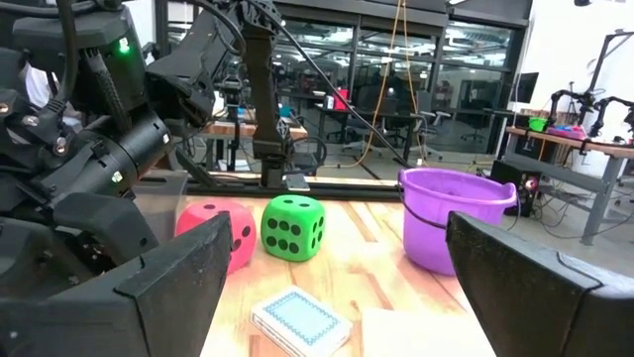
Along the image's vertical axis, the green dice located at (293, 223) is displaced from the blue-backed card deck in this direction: up.
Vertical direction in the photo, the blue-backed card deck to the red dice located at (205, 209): up.
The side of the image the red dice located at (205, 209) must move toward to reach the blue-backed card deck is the right.
